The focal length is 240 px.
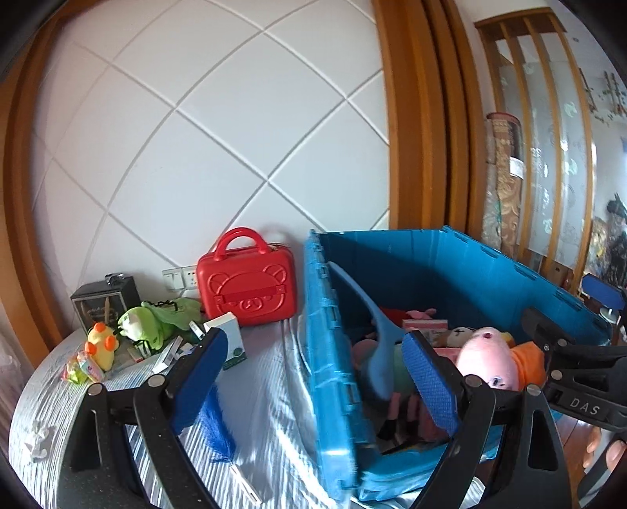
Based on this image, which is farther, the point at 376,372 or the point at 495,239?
the point at 495,239

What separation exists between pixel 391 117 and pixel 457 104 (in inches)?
12.55

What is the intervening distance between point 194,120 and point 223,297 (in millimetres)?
568

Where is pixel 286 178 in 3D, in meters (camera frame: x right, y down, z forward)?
(-0.086, -0.283, 0.752)

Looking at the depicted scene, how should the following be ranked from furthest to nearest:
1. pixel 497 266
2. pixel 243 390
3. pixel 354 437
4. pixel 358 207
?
pixel 358 207
pixel 243 390
pixel 497 266
pixel 354 437

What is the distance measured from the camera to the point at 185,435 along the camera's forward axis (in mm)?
348

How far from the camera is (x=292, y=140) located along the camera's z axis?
0.711 m

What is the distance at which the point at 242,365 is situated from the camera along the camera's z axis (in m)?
0.561

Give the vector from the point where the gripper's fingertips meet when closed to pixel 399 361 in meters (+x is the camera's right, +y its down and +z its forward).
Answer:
(0.113, 0.092, 0.153)

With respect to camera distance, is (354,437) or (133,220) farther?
(133,220)

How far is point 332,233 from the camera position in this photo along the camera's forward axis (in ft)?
2.011

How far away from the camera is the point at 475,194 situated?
2.671ft

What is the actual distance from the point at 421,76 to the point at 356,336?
3.001 feet

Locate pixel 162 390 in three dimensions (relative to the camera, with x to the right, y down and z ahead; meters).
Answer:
(-0.052, 0.043, 0.063)

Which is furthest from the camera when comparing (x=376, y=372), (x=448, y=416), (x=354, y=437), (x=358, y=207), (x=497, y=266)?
(x=358, y=207)

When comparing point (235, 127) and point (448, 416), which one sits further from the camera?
point (235, 127)

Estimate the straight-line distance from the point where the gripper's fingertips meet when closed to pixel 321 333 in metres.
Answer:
0.105

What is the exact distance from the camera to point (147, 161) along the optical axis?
1.945 ft

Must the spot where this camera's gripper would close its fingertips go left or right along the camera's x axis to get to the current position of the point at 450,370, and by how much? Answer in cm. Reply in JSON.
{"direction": "right", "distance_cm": 5.3}

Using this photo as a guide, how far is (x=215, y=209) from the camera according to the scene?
0.720m

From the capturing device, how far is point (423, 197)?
0.784 metres

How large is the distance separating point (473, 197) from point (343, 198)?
56.8cm

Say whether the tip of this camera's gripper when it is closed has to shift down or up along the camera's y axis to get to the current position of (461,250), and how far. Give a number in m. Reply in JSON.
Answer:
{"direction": "up", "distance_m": 0.070}

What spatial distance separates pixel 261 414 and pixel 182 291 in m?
0.540

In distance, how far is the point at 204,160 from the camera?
0.655m

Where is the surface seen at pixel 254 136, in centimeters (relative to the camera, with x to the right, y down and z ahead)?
(-18.6, -40.8, 67.4)

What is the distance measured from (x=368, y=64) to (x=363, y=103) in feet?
0.626
